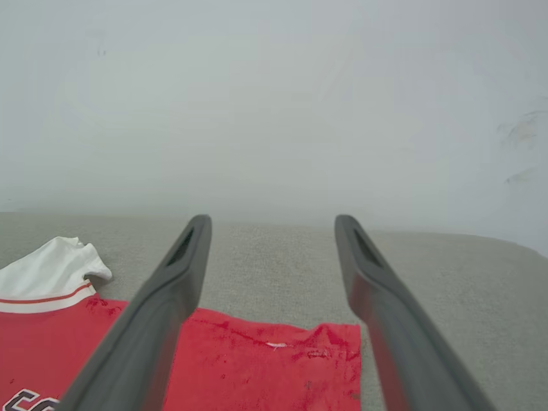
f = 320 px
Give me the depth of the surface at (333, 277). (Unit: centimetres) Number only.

38.3

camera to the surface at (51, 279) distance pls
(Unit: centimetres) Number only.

37.3

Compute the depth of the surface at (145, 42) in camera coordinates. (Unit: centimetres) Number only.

53.8

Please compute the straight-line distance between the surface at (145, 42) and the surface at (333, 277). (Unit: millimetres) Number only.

499

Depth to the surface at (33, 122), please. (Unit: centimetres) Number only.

64.8

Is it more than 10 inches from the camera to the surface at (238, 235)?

yep

